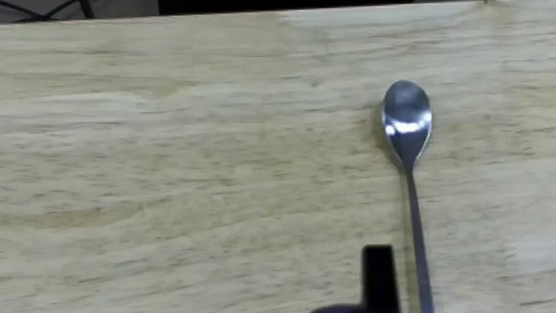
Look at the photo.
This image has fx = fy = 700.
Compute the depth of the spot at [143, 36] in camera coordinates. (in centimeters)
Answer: ~31.0 centimeters
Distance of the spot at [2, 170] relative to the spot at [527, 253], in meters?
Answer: ~0.208 meters
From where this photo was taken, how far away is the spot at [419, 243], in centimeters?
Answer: ~27.2 centimeters
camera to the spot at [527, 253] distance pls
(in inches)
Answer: ~10.9 inches
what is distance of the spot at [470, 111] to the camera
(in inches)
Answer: ~12.1 inches
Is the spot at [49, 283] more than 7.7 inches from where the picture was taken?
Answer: yes
